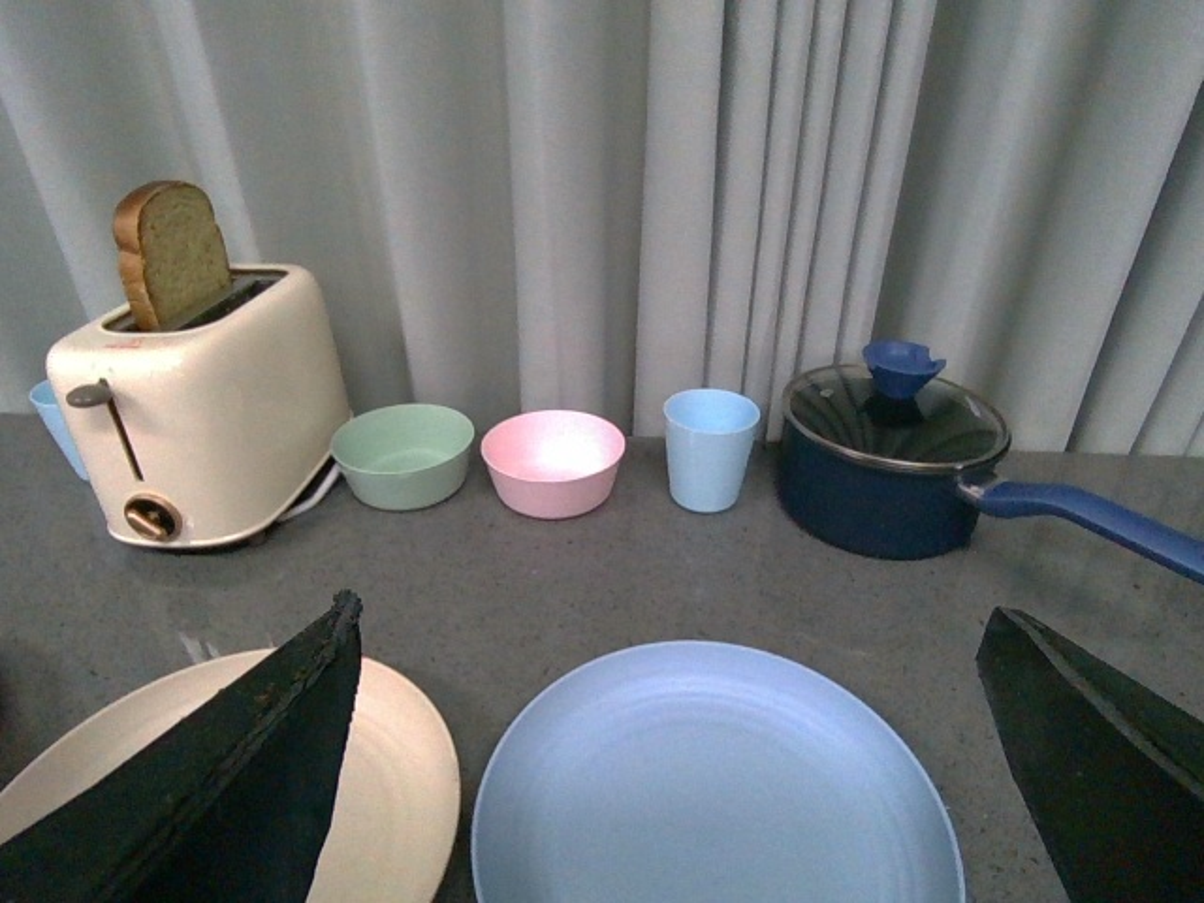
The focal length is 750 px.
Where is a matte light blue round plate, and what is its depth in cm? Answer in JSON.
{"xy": [700, 772], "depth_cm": 38.7}
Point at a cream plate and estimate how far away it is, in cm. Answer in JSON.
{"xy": [386, 851], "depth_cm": 34.3}
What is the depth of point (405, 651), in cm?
46.4
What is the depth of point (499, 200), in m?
0.62
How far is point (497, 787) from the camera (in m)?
0.35
